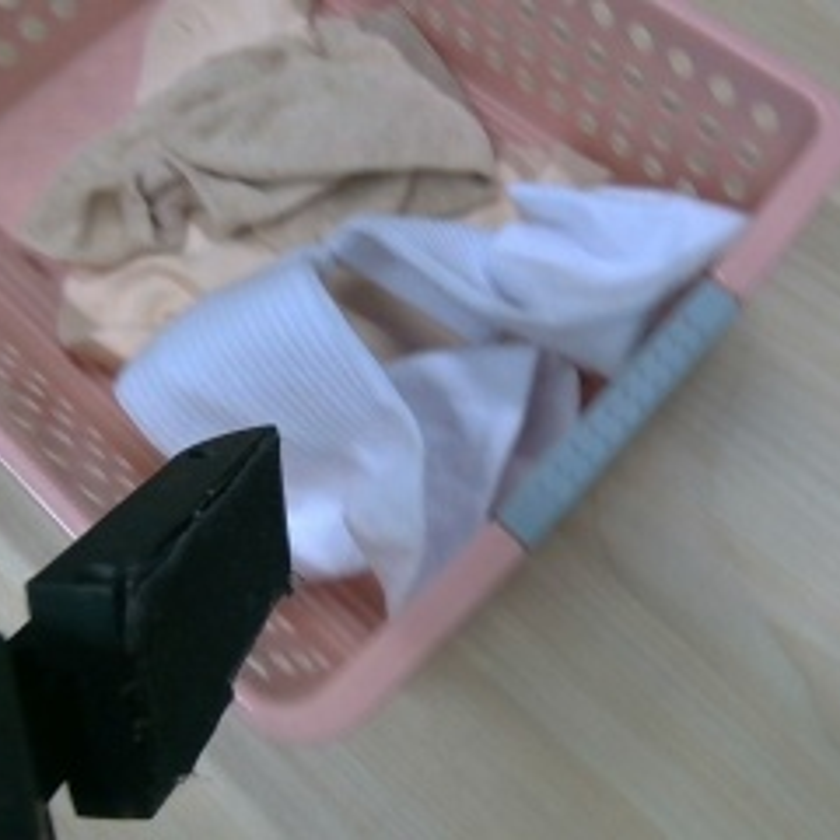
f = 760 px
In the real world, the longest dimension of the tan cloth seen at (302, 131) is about fifteen centimetres.
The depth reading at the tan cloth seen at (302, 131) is twenty-seven centimetres.
